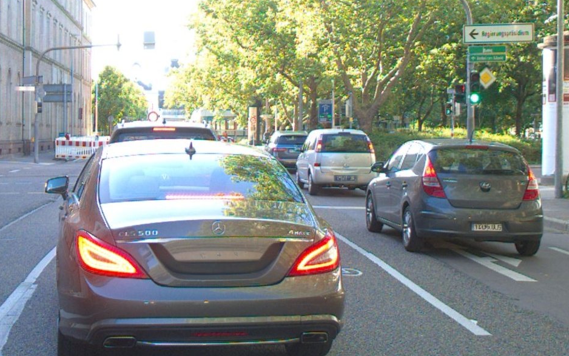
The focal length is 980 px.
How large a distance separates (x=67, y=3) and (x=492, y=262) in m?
66.1

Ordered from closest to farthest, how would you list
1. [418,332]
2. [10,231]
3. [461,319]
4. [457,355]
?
[457,355], [418,332], [461,319], [10,231]

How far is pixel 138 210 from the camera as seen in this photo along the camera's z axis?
5758mm

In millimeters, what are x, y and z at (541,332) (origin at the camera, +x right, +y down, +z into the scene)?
(2017, 1155, 8007)

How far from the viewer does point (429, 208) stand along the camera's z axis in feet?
41.7

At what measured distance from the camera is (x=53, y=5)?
65110 mm

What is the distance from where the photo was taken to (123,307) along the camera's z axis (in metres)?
5.51

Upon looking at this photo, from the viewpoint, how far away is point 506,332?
779cm

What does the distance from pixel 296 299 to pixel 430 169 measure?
7.37 meters

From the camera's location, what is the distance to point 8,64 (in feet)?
165

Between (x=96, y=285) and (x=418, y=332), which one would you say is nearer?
(x=96, y=285)

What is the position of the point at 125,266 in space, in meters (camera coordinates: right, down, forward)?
(-0.92, 0.49, 5.65)

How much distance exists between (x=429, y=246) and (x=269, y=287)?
24.8ft

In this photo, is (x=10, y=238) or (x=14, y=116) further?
(x=14, y=116)

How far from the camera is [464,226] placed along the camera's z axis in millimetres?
12622

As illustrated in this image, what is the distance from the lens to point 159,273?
561cm

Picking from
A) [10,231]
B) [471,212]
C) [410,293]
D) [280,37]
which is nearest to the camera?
[410,293]

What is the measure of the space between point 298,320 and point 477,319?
122 inches

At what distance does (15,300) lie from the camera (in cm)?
891

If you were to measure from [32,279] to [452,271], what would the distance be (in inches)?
186

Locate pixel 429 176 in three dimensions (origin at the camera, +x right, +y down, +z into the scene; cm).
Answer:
(187, -2, 1294)

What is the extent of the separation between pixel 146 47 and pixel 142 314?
42.8 metres

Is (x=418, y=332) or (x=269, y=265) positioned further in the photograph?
(x=418, y=332)
